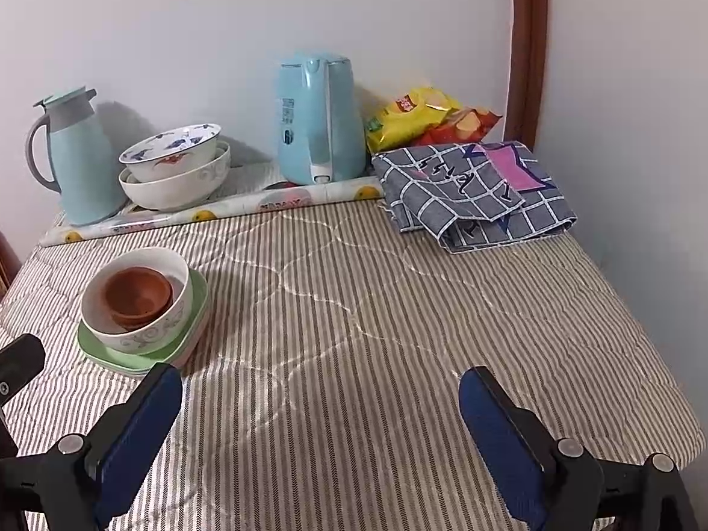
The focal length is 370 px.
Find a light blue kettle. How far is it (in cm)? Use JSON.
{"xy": [321, 145], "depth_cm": 49.3}
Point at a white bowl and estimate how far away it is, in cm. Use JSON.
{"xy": [164, 328], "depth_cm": 31.4}
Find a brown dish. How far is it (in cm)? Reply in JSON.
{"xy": [138, 295], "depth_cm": 35.4}
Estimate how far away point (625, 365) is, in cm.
29.3
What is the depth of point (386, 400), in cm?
30.8
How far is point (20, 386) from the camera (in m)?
0.111
